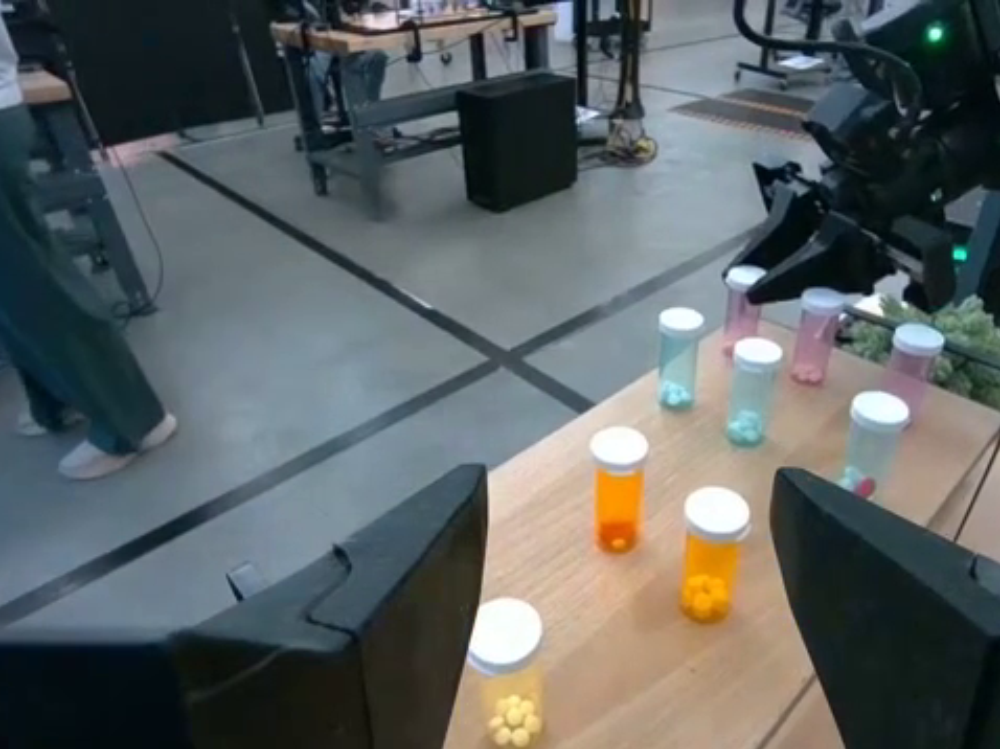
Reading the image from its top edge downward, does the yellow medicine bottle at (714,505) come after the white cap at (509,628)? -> no
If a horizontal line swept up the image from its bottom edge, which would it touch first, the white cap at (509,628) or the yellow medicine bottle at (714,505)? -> the white cap
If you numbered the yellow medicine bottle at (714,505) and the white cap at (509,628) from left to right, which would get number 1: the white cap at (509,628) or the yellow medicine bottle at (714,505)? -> the white cap
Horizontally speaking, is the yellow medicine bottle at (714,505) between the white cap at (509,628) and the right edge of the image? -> yes
